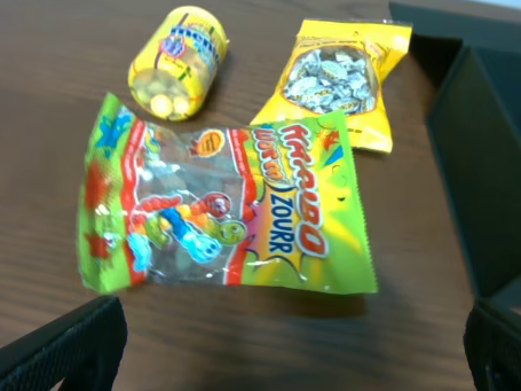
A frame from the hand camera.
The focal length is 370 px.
Query: After rotating the image 360 degrees, is the small yellow can located at [178, 62] on the right or left of the yellow snack packet located at [341, 81]?
Result: Left
Query: Of the two upright gridlines in a rule-of-thirds overlay, which one, left or right, is more distant from the yellow snack packet located at [341, 81]?
Result: Left
Query: Gripper's trailing side when heading for the small yellow can located at [178, 62], camera view: right or left?
Result: Right
